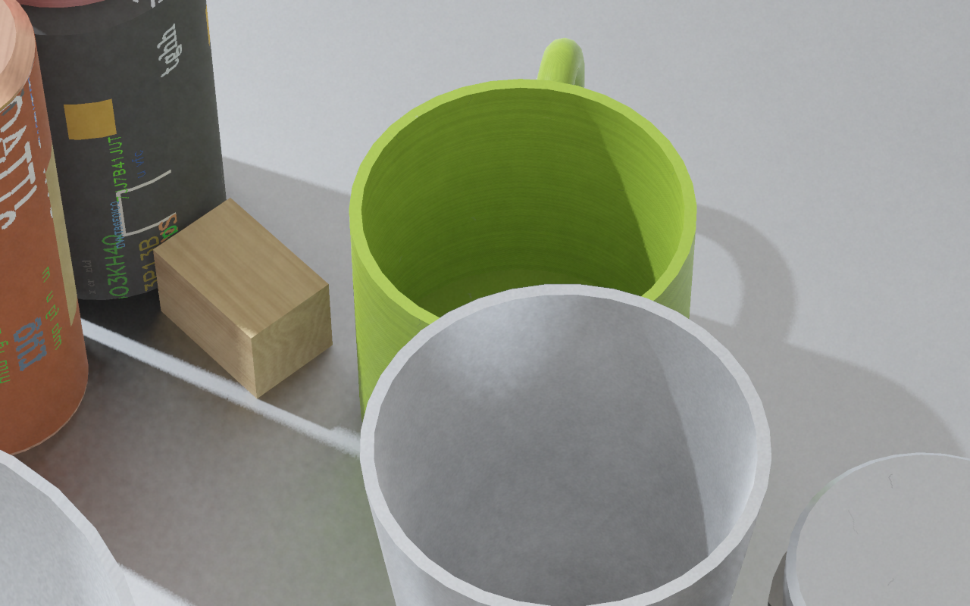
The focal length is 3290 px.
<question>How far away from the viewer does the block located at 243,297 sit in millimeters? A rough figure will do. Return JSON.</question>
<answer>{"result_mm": 853}</answer>
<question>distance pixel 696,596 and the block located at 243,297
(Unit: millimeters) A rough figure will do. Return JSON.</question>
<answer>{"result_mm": 198}</answer>
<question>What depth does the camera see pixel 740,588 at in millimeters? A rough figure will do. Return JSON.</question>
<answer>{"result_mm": 828}</answer>
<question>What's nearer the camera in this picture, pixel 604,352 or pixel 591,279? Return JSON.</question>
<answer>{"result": "pixel 604,352"}</answer>
